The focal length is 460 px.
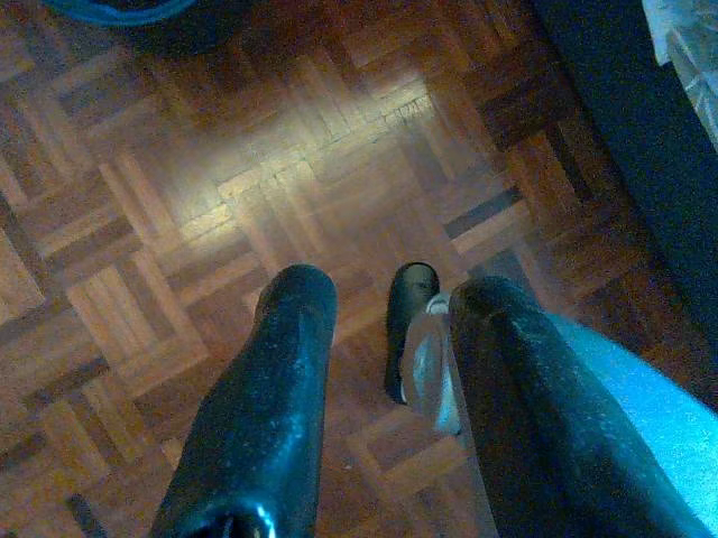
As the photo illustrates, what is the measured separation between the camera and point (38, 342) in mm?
624

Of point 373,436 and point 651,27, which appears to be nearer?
point 651,27

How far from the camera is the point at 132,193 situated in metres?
0.618

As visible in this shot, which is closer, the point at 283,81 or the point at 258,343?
the point at 258,343

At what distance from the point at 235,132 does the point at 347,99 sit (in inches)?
6.20

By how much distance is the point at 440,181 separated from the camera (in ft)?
2.041

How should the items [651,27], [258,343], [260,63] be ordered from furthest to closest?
[260,63], [651,27], [258,343]

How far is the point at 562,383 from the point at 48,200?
0.728 m

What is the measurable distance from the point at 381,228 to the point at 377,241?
0.019m

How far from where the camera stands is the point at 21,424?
0.624m

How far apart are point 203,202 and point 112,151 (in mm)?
141

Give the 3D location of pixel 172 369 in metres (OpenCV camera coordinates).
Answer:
(-0.258, 0.137, 0.619)

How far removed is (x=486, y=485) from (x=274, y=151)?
590 millimetres

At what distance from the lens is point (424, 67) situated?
616 mm

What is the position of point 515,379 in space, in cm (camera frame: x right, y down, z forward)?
(2.2, 1.6, 6.5)

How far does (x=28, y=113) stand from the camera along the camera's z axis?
618mm

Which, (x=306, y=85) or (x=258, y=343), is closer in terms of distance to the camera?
(x=258, y=343)

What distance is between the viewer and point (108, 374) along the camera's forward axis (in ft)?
2.038

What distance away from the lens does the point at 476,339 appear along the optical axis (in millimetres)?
83

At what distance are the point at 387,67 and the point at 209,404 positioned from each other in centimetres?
62.6

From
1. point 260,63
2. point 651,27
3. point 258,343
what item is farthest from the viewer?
point 260,63

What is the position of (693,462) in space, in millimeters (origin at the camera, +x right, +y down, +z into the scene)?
(81, 47, 110)

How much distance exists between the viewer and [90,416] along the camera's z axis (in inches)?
24.47
